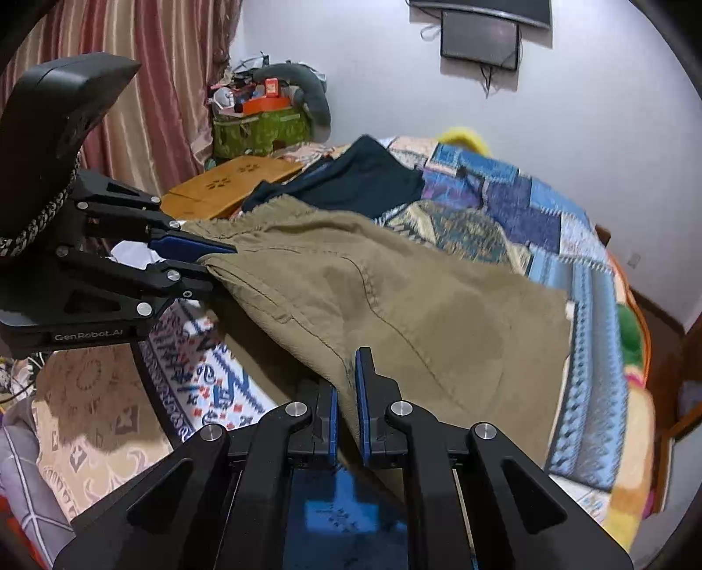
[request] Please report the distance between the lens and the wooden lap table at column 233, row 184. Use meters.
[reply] Maybe 0.707 m.
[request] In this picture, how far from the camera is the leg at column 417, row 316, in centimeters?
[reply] It's about 18.7 cm away.
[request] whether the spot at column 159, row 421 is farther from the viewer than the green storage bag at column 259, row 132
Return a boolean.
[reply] false
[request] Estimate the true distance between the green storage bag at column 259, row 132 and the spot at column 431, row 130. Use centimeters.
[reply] I get 97.1 cm.
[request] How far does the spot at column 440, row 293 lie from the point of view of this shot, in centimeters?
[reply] About 21.1 cm from the camera.
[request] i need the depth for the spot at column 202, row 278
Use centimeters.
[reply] It's 13.9 cm away.
